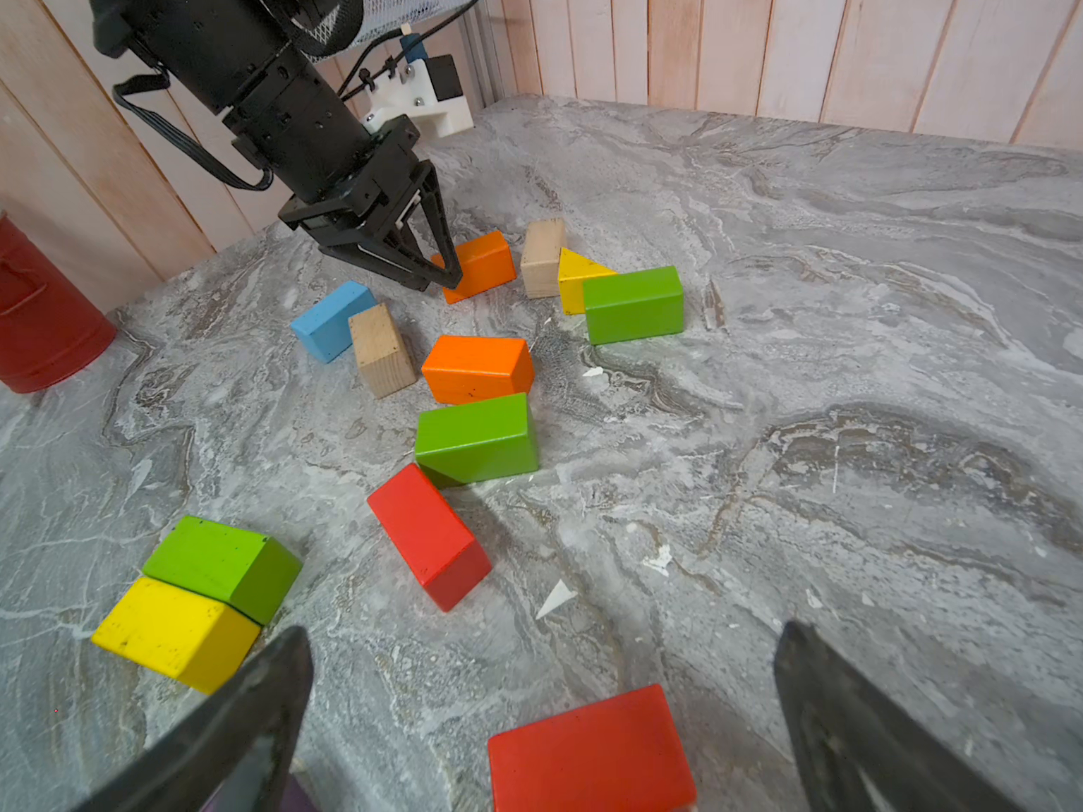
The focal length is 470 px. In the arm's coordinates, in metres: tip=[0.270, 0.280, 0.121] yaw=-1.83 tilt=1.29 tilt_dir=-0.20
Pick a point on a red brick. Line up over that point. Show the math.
Red brick: pixel (590, 750)
Going straight down, the gripper lands at: (598, 750)
Offset right in the image ≈ -0.002 m
Offset up in the image ≈ 0.000 m
Image right, in the arm's axes = (cos(yaw), sin(yaw)) = (cos(-1.83), sin(-1.83)) = (-0.256, -0.967)
Image up, in the arm's axes = (-sin(yaw), cos(yaw)) = (0.967, -0.256)
Move = offset right × image right + offset up × image up = -0.002 × (-0.256, -0.967) + 0.000 × (0.967, -0.256) = (0.001, 0.002) m
Target = tip + move = (0.270, 0.280) + (0.001, 0.002) = (0.271, 0.282) m
Distance to move = √(0.001² + 0.002²) = 0.002 m
Lined up before the move (within 0.02 m)? 0.002 < 0.02, so yes
